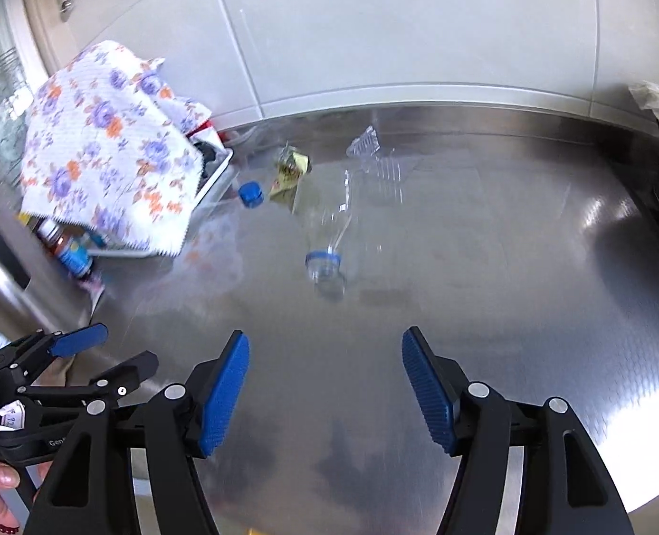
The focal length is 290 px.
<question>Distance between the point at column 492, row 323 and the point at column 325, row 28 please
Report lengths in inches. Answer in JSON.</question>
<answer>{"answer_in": 16.6}</answer>
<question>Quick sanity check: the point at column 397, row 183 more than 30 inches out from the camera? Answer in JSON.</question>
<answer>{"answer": false}</answer>
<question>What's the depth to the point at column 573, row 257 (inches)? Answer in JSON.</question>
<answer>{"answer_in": 8.5}</answer>
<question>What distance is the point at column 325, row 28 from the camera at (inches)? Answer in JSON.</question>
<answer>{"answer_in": 12.4}</answer>
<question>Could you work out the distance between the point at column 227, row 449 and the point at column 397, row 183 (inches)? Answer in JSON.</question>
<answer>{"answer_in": 12.9}</answer>
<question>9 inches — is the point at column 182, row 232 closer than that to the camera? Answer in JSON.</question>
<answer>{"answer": false}</answer>
